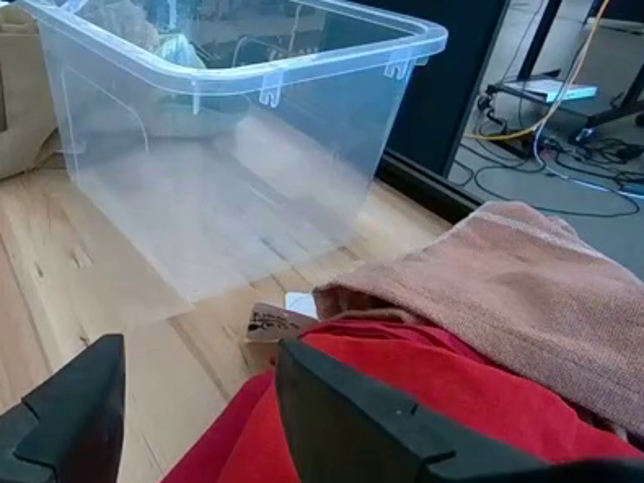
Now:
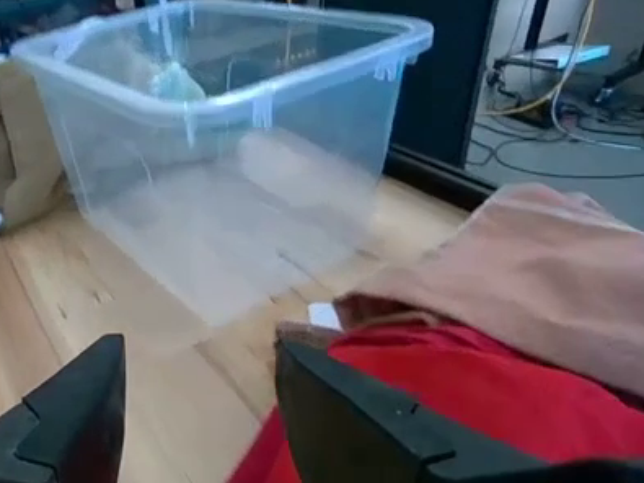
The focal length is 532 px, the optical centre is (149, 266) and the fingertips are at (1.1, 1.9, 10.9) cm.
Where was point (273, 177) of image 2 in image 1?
[266, 164]
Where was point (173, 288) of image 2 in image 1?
[154, 260]
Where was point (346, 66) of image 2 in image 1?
[359, 56]
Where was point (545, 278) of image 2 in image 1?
[520, 292]
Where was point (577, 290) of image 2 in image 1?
[550, 307]
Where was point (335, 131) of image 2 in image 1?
[334, 124]
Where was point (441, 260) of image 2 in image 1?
[421, 263]
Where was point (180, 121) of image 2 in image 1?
[187, 85]
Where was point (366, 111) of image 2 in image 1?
[368, 108]
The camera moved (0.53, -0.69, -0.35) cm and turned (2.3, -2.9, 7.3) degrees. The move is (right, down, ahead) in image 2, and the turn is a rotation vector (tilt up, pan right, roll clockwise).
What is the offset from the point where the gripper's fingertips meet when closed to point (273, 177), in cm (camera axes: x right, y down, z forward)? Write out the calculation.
Same point in image 1: (266, 164)
Lens distortion: small
With the camera's turn undone = (266, 164) rotated by (-2.3, 2.9, -7.3) degrees = (281, 169)
Parallax in x = 281 - 273 = 8 px, too small to triangulate
Estimated depth: about 30.1 cm
Right of the camera = (x - centre x) * depth / focal length = (273 - 149) * 30.1 / 532 = 7.0 cm
Down from the camera = (y - centre y) * depth / focal length = (177 - 266) * 30.1 / 532 = -5.0 cm
From the fingertips = (right, down, depth) - fingertips = (7.0, -5.0, 30.1) - (1.1, 1.9, 10.9) = (5.9, -6.9, 19.2) cm
Would closing now pinch that exact spot? no
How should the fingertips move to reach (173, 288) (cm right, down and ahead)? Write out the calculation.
Same point in image 1: (154, 260)
Lens distortion: small
With the camera's turn undone = (154, 260) rotated by (-2.3, 2.9, -7.3) degrees = (181, 279)
Parallax in y = 279 - 288 = -9 px, too small to triangulate
Estimated depth: about 36.9 cm
Right of the camera = (x - centre x) * depth / focal length = (173 - 149) * 36.9 / 532 = 1.7 cm
Down from the camera = (y - centre y) * depth / focal length = (288 - 266) * 36.9 / 532 = 1.5 cm
From the fingertips = (right, down, depth) - fingertips = (1.7, 1.5, 36.9) - (1.1, 1.9, 10.9) = (0.6, -0.4, 26.0) cm
Would closing now pinch that exact spot? no
